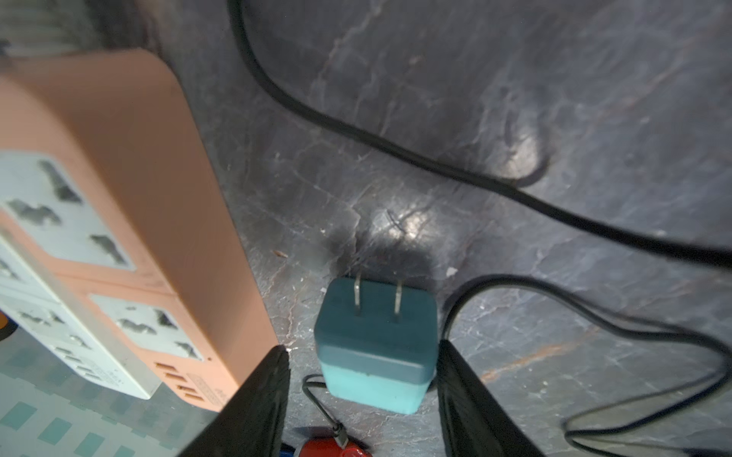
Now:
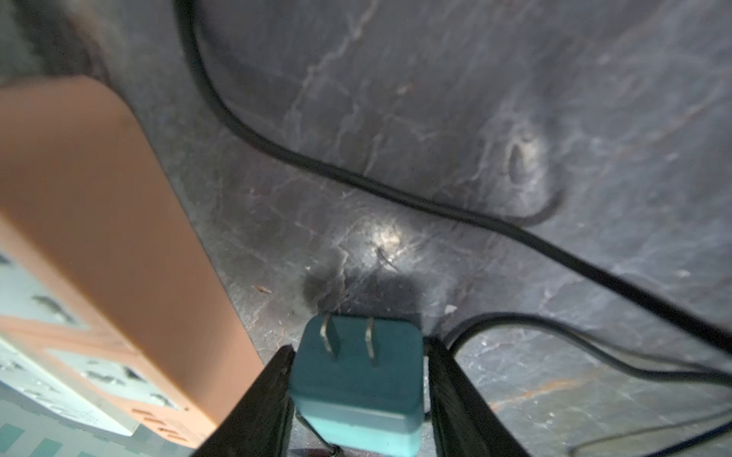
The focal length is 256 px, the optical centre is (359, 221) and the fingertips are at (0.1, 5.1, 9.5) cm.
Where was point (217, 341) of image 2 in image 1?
[237, 300]
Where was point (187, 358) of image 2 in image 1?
[214, 308]
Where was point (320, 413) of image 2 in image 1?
[340, 361]
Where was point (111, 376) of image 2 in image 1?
[145, 323]
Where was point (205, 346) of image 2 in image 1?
[228, 302]
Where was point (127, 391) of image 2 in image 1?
[156, 341]
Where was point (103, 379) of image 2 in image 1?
[136, 328]
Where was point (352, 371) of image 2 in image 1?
[374, 325]
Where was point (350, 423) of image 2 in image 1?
[367, 373]
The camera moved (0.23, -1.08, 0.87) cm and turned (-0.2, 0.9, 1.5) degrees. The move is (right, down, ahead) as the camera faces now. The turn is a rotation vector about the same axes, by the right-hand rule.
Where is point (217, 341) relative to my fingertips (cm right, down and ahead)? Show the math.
Match in image 1: (237, 300)
Lens distortion: small
Without the rotation = (237, 300) rotated by (0.2, -0.9, -1.5) degrees = (234, 303)
Parallax in y = 303 - 341 = -38 px
Pixels from centre = 303 - 221 = 82 px
Depth = (focal length * move down - pixels from centre * move ahead) / parallax = (256 * (-1.08) - 82 * 0.87) / (-38) = (-276.48 - 71.34) / (-38) = -347.82 / (-38) = 9.2 cm
Right of the camera ≈ -5.1 cm
Down from the camera ≈ 4.0 cm
Offset = (right, down, depth) - fingertips = (-5.1, 4.0, 9.2) - (0.1, 5.1, 9.5) = (-5.2, -1.1, -0.3) cm
Between the fingers? no
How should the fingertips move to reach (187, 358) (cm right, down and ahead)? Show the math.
Match in image 1: (214, 308)
Lens distortion: small
Without the rotation = (214, 308) rotated by (0.2, -0.9, -1.5) degrees = (211, 312)
Parallax in y = 312 - 358 = -46 px
Pixels from centre = 312 - 221 = 91 px
Depth = (focal length * move down - pixels from centre * move ahead) / parallax = (256 * (-1.08) - 91 * 0.87) / (-46) = (-276.48 - 79.17) / (-46) = -355.65 / (-46) = 7.7 cm
Right of the camera ≈ -5.2 cm
Down from the camera ≈ 3.9 cm
Offset = (right, down, depth) - fingertips = (-5.2, 3.9, 7.7) - (0.1, 5.1, 9.5) = (-5.3, -1.2, -1.8) cm
Between the fingers? no
